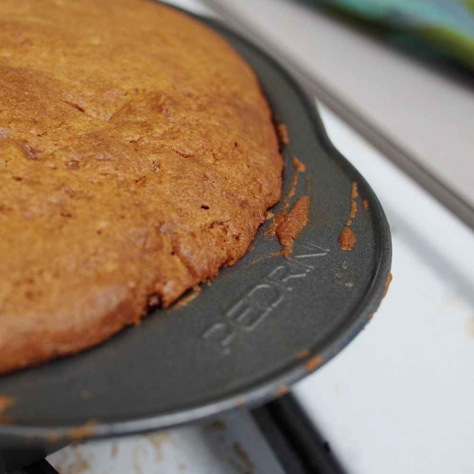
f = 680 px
- How wide is the baked-on crumb at pixel (291, 224) where the fingers would close on it? Reply in plain English.
- The baked-on crumb at pixel (291, 224) is roughly 0.008 m across.
- Looking at this photo, what's the depth of the baked-on crumb at pixel (291, 224)? Reply in plain English.
- The camera sees the baked-on crumb at pixel (291, 224) at a depth of 0.196 m.
